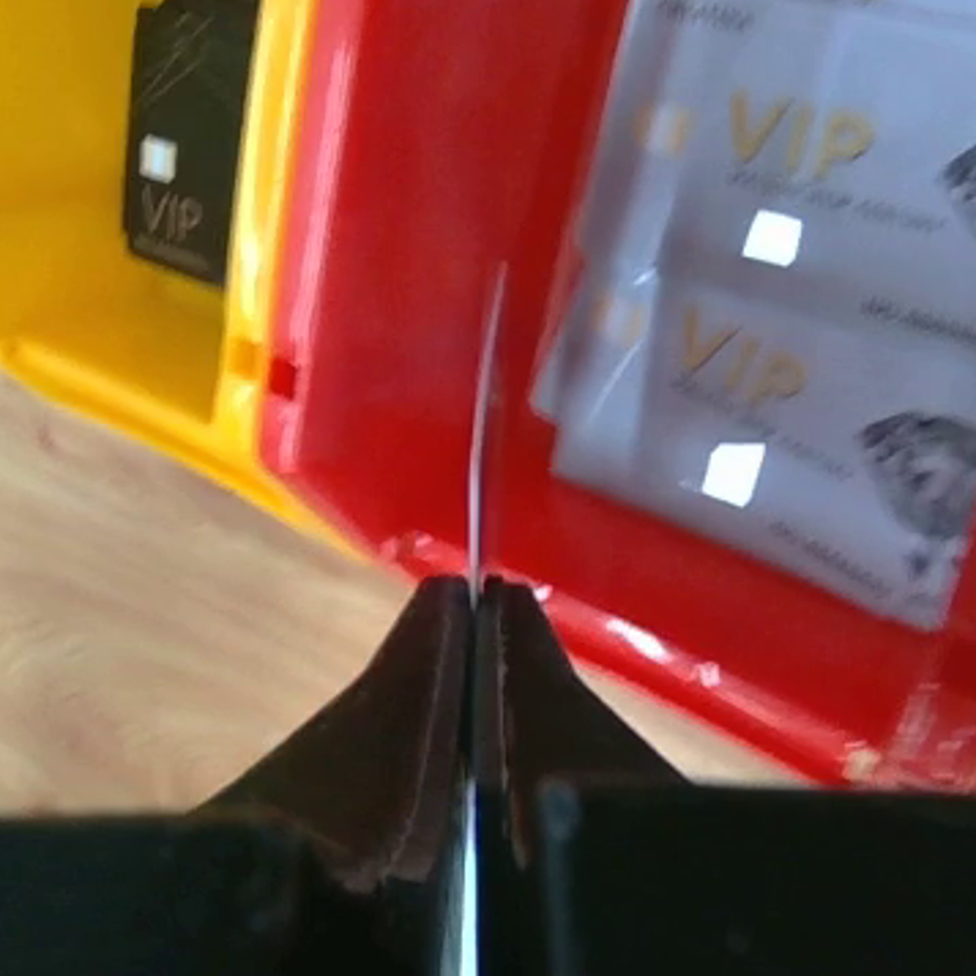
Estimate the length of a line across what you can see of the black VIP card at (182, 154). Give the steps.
Physical span ≈ 6.1 cm
Edges: (171, 265), (197, 9)
Span in pixels = √((197 − 171)² + (265 − 9)²) = 257 px
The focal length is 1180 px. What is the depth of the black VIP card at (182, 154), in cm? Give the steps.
Distance = focal length × physical span / span in pixels = 1180 × 6.1 / 257 = 28.0 cm
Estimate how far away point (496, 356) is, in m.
0.237
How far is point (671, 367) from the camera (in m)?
0.233
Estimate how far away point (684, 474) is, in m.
0.237
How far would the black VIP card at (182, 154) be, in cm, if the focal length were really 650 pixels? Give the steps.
Distance = focal length × physical span / span in pixels = 650 × 6.1 / 257 = 15.4 cm
